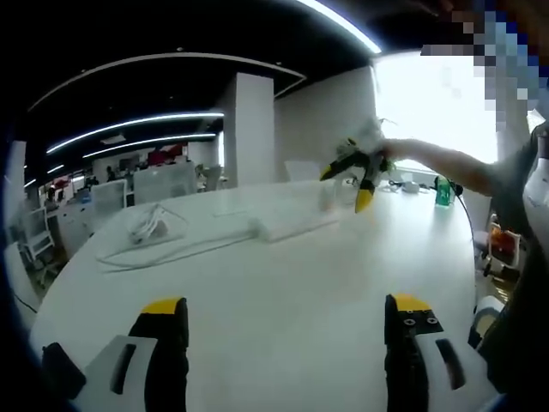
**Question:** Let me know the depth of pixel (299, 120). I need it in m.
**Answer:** The camera is 2.944 m from pixel (299, 120).

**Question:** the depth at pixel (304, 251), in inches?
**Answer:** 10.9 in or so.

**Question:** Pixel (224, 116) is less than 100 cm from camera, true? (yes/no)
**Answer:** No.

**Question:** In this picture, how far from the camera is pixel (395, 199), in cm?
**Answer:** About 68.8 cm from the camera.

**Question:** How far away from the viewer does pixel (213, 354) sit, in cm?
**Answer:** 10.3 cm.

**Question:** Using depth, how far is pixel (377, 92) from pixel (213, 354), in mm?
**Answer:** My estimate is 2681 mm.

